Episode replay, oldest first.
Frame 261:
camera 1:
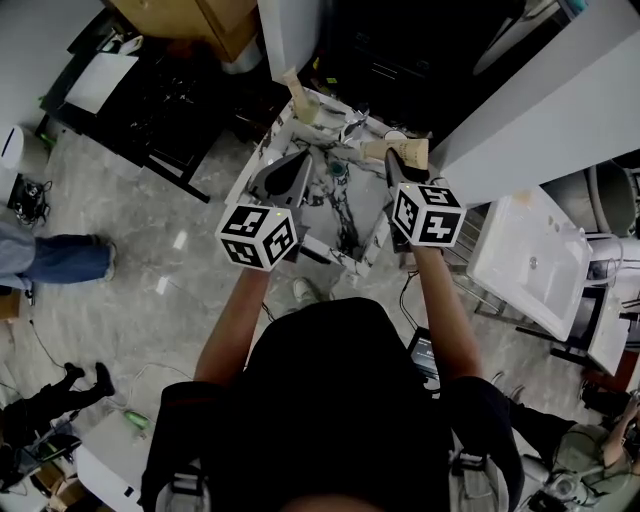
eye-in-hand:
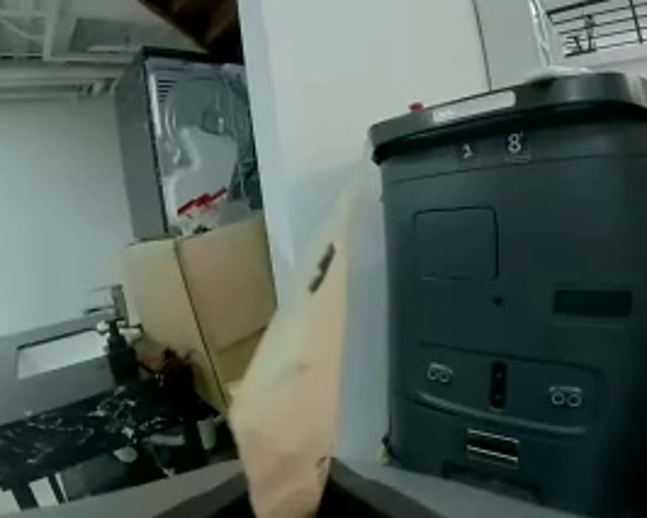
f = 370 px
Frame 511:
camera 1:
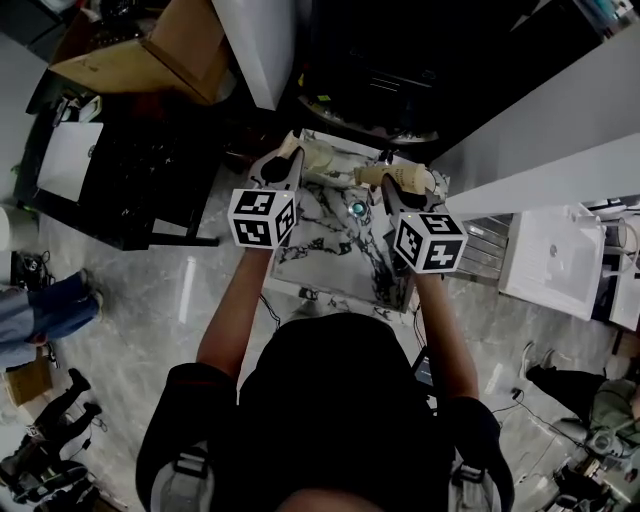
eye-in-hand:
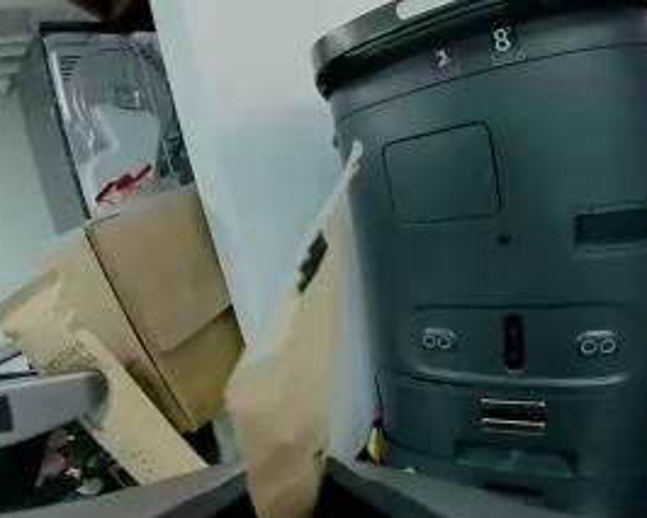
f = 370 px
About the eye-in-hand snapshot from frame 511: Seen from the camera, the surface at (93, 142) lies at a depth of 120.6 centimeters.
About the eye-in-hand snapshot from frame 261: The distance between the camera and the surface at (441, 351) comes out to 67.4 centimeters.
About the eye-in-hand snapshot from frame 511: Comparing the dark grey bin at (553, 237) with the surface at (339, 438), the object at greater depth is the surface at (339, 438).
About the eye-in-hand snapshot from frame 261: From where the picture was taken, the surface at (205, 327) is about 79.5 centimeters away.
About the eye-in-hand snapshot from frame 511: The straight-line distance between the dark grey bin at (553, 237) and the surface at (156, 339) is 64.5 centimeters.
